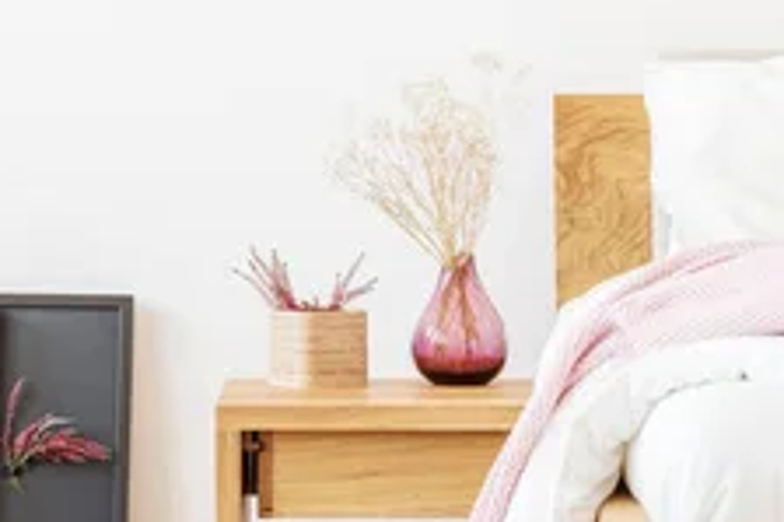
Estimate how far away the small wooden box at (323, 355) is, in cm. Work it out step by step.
Edges: (269, 348), (367, 348)
True size ≈ 15.3 cm
Size in pixels = 367 − 269 = 98 px
Focal length ≈ 2630 px
Depth = focal length × true size ÷ size in pixels = 2630 × 15.3 ÷ 98 = 410.6 cm
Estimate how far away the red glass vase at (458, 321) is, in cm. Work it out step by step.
Edges: (460, 257), (460, 386)
True size ≈ 20.5 cm
Size in pixels = 386 − 257 = 129 px
Depth = focal length × true size ÷ size in pixels = 2630 × 20.5 ÷ 129 = 417.9 cm
